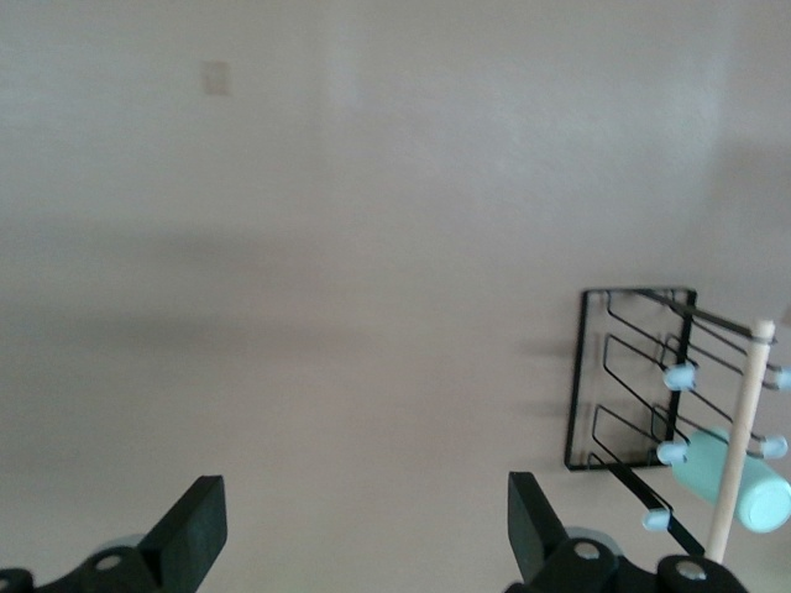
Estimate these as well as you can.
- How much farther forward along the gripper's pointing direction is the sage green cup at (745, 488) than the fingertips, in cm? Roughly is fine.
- 24 cm
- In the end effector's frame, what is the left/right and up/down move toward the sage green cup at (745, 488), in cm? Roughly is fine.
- 31 cm right, 12 cm down
